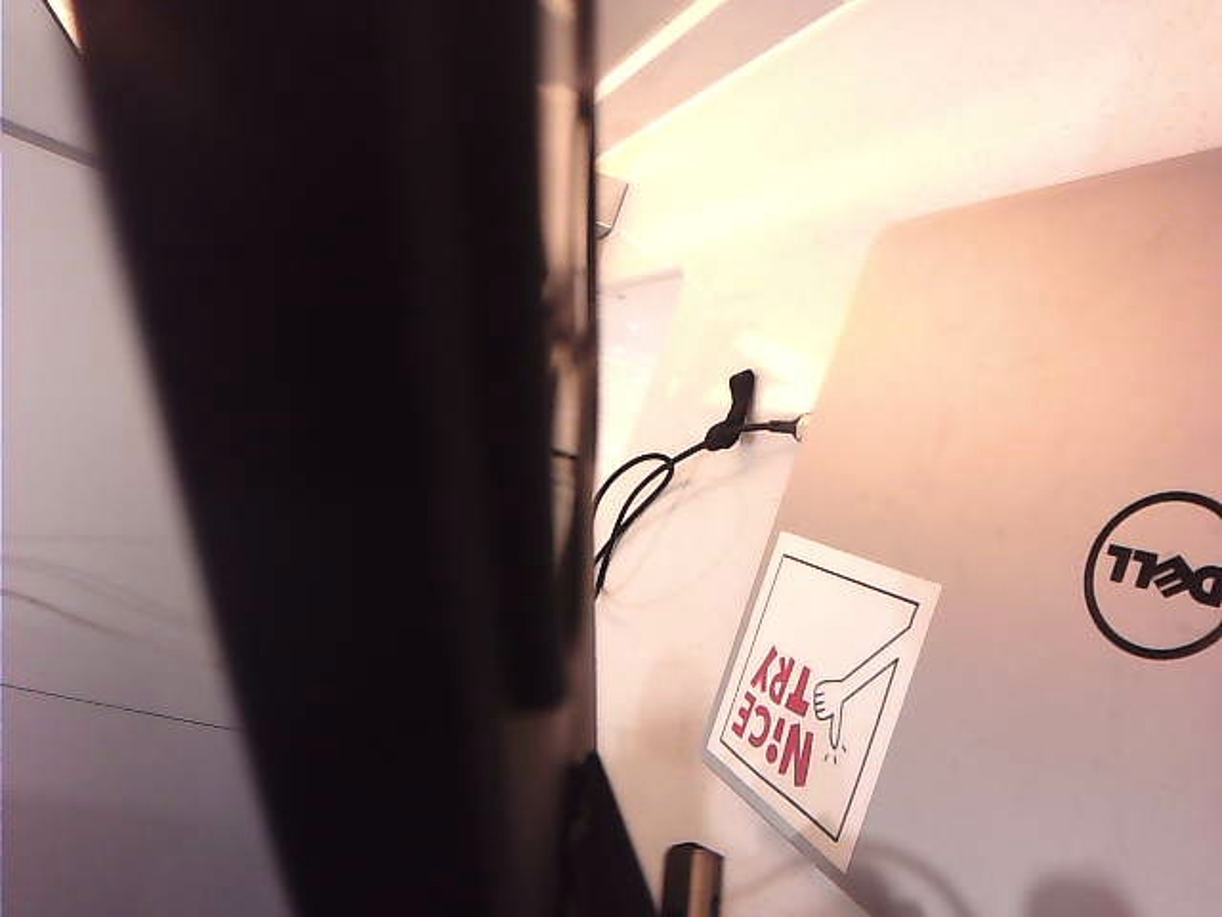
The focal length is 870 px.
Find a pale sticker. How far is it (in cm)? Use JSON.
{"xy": [821, 690], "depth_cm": 29.6}
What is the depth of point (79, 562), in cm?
104.2
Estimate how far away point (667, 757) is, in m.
0.41
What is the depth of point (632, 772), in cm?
42.9
